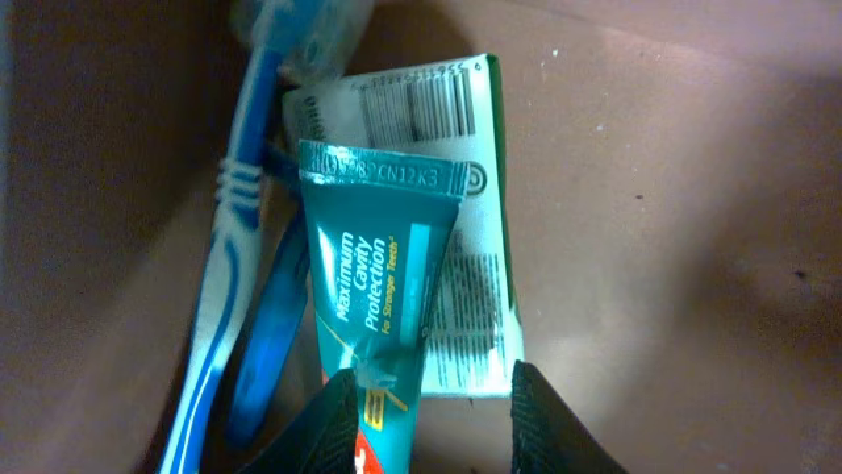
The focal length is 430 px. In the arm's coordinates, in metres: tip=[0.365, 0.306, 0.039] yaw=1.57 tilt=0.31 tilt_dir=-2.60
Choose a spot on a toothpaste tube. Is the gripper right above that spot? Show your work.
Toothpaste tube: pixel (382, 196)
Where the gripper would land: (419, 383)
Offset right in the image: about -0.008 m
Offset up in the image: about 0.043 m
Image right, in the arm's axes = (cos(yaw), sin(yaw)) = (cos(1.57), sin(1.57)) = (0.001, 1.000)
Image up, in the arm's axes = (-sin(yaw), cos(yaw)) = (-1.000, 0.001)
Move = offset right * image right + offset up * image up = -0.008 * (0.001, 1.000) + 0.043 * (-1.000, 0.001) = (-0.043, -0.008) m
Goal = tip + move = (0.365, 0.306) + (-0.043, -0.008) = (0.322, 0.298) m
Distance to move = sqrt((-0.043)^2 + (-0.008)^2) = 0.044 m
Lined up (within 0.02 m)? 0.044 >= 0.02, so no
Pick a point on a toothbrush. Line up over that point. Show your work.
Toothbrush: pixel (284, 19)
Where the gripper would land: (419, 383)
Offset right in the image: about -0.025 m
Offset up in the image: about 0.077 m
Image right, in the arm's axes = (cos(yaw), sin(yaw)) = (cos(1.57), sin(1.57)) = (0.001, 1.000)
Image up, in the arm's axes = (-sin(yaw), cos(yaw)) = (-1.000, 0.001)
Move = offset right * image right + offset up * image up = -0.025 * (0.001, 1.000) + 0.077 * (-1.000, 0.001) = (-0.077, -0.025) m
Goal = tip + move = (0.365, 0.306) + (-0.077, -0.025) = (0.288, 0.281) m
Distance to move = sqrt((-0.077)^2 + (-0.025)^2) = 0.081 m
Lined up before moving (within 0.02 m)? 0.081 >= 0.02, so no
